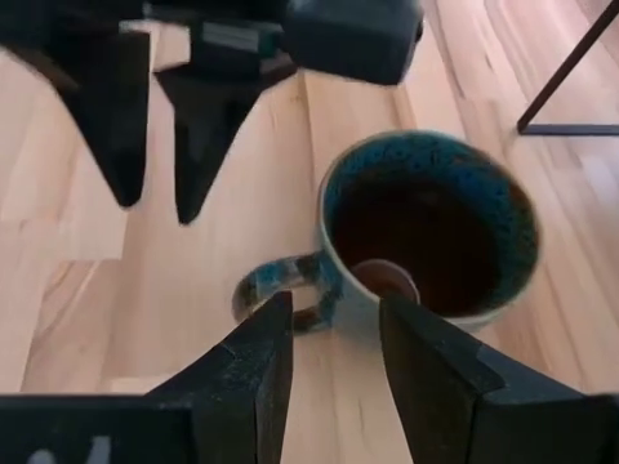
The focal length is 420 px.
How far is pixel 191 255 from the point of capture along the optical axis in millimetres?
289

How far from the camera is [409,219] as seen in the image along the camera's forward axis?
24.6 centimetres

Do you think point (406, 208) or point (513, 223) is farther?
point (406, 208)

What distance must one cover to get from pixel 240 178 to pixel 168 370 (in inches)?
5.85

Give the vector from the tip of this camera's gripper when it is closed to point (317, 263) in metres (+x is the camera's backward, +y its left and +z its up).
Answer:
(-0.077, 0.005, 0.005)

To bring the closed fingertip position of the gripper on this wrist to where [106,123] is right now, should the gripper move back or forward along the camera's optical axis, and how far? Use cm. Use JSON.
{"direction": "forward", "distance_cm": 5.3}

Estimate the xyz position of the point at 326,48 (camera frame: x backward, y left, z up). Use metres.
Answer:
(-0.110, -0.004, 0.048)

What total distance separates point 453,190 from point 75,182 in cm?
26.7

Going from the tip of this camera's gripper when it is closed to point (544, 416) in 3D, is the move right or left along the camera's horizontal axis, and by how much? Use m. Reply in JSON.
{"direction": "right", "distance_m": 0.017}

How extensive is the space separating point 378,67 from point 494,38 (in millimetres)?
403

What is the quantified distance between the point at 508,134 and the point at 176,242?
11.58 inches

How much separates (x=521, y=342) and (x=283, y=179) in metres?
0.20

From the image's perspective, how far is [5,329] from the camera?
25.3 cm

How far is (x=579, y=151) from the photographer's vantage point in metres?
0.37

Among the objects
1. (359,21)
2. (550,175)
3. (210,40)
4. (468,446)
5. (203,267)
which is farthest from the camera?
(550,175)

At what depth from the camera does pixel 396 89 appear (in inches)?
15.25

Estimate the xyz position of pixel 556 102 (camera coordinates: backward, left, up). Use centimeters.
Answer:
(-39.5, -23.1, 12.1)

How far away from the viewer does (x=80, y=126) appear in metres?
0.16

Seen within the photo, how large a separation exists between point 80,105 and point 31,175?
7.79 inches

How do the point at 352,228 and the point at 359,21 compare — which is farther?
the point at 352,228

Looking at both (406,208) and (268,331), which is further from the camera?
(406,208)

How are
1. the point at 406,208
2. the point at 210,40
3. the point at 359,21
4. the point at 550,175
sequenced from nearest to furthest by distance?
the point at 359,21 → the point at 210,40 → the point at 406,208 → the point at 550,175

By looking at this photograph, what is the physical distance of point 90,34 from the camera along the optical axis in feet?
0.49

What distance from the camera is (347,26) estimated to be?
0.349ft

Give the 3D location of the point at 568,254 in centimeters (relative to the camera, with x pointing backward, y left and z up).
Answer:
(-31.4, -19.2, -1.7)

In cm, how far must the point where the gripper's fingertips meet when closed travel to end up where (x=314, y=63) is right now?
6.5

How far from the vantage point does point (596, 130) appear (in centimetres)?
37.8
